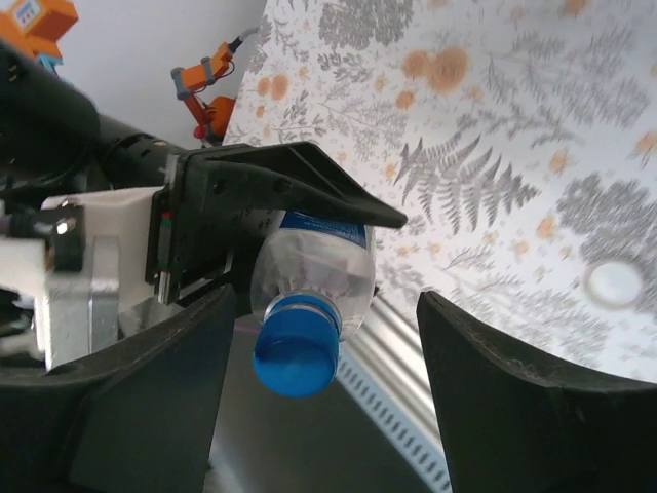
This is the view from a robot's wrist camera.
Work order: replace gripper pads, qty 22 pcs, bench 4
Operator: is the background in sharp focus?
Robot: No, the background looks soft and a bit blurry.
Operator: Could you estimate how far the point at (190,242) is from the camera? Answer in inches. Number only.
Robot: 7.6
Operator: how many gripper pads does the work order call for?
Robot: It calls for 22 pcs.
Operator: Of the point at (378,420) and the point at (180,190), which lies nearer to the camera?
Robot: point at (180,190)
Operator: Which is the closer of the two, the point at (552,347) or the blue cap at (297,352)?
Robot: blue cap at (297,352)
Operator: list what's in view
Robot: A clear bottle with a blue cap, black gripper fingers, another robot arm with orange parts, and a white surface with a fern and flower print.
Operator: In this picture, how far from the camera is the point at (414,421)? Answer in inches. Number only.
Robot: 18.0
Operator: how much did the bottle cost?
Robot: Can't tell from the photo.
